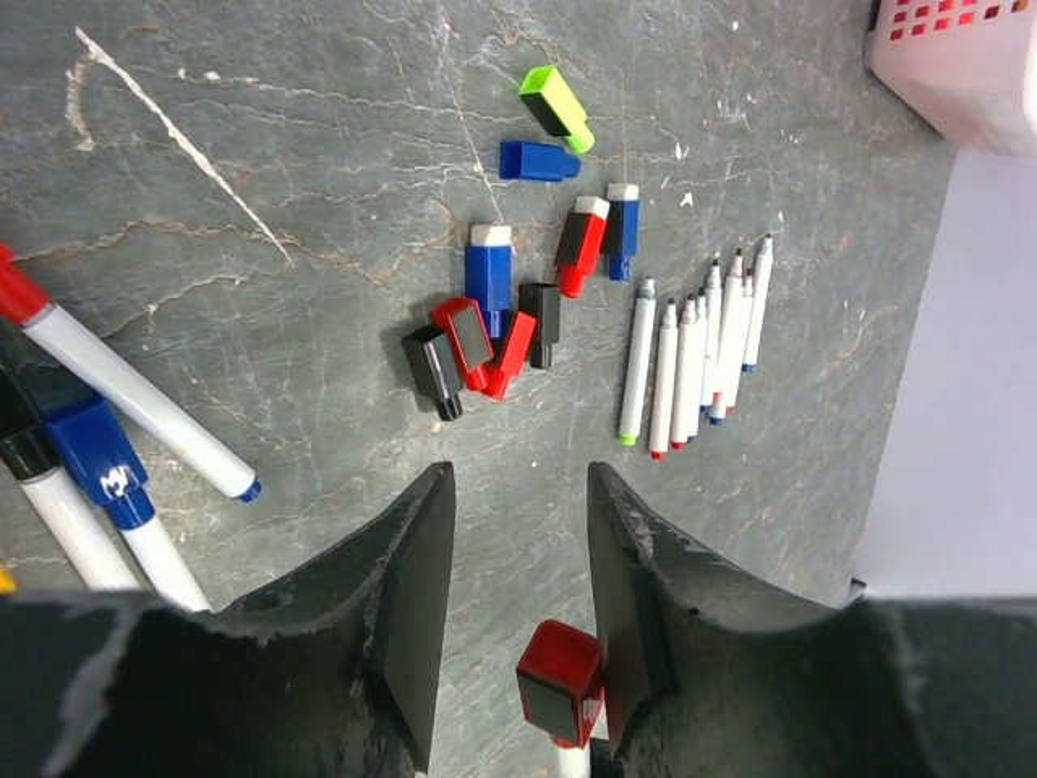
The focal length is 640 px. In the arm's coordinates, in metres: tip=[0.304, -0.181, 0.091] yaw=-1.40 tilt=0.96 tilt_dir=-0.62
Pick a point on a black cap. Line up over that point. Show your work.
Black cap: at (26, 446)
Going straight down, the gripper lands at: (342, 402)
Gap right in the image ~ -0.082 m
Gap up in the image ~ 0.010 m, ignoring height (the point only appears below the landing spot because of the viewpoint)
Image right, in the arm's axes = (cos(yaw), sin(yaw)) = (cos(-1.40), sin(-1.40)) = (0.170, -0.985)
Image up, in the arm's axes = (-sin(yaw), cos(yaw)) = (0.985, 0.170)
Move = gap right * image right + gap up * image up = -0.082 * (0.170, -0.985) + 0.010 * (0.985, 0.170) = (-0.004, 0.082) m
Target = tip + move = (0.304, -0.181) + (-0.004, 0.082) = (0.300, -0.099) m
Length of the move = sqrt((-0.004)**2 + 0.082**2) = 0.082 m
Lined up already (within 0.02 m)? 0.082 >= 0.02, so no
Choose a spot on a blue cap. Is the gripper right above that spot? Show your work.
Blue cap: at (99, 454)
Going straight down, the gripper lands at: (342, 402)
Gap right in the image ~ -0.069 m
Gap up in the image ~ 0.005 m, ignoring height (the point only appears below the landing spot because of the viewpoint)
Image right, in the arm's axes = (cos(yaw), sin(yaw)) = (cos(-1.40), sin(-1.40)) = (0.170, -0.985)
Image up, in the arm's axes = (-sin(yaw), cos(yaw)) = (0.985, 0.170)
Move = gap right * image right + gap up * image up = -0.069 * (0.170, -0.985) + 0.005 * (0.985, 0.170) = (-0.007, 0.069) m
Target = tip + move = (0.304, -0.181) + (-0.007, 0.069) = (0.297, -0.112) m
Length of the move = sqrt((-0.007)**2 + 0.069**2) = 0.069 m
Lined up (within 0.02 m)? 0.069 >= 0.02, so no
